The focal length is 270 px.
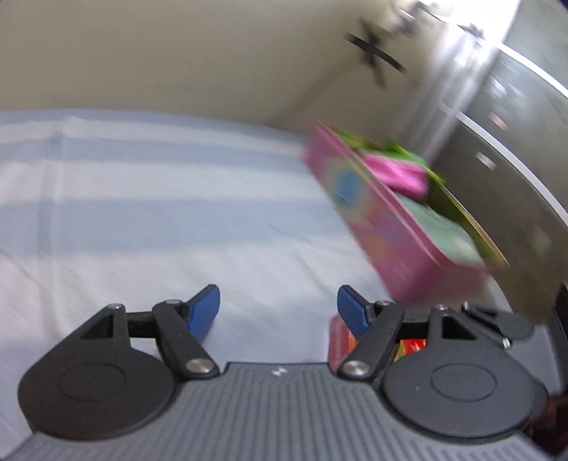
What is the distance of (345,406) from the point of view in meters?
0.046

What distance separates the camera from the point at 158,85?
0.338 metres

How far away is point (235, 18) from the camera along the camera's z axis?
1.032 ft

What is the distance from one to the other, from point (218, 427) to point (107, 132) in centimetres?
33.5

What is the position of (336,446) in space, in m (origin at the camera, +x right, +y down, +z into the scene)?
(0.011, 0.041, 0.036)

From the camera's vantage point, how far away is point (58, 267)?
0.405ft

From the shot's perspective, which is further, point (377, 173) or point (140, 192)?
point (377, 173)

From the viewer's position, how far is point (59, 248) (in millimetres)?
133

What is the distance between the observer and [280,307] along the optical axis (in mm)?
183

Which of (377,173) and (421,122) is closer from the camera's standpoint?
(377,173)

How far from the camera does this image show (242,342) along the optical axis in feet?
0.495

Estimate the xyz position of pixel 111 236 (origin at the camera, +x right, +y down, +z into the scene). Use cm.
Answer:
(-11.9, 0.6, 16.3)

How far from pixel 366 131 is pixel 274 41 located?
40.1cm

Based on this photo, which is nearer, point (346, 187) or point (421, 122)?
point (346, 187)

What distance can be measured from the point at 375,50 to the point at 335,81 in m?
0.134

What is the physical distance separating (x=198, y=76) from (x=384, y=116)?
1.764 feet

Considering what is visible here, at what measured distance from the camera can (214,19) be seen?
0.986 feet

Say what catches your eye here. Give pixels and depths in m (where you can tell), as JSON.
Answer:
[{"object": "pink box", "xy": [383, 227], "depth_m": 0.264}, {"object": "pack", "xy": [338, 342]}]
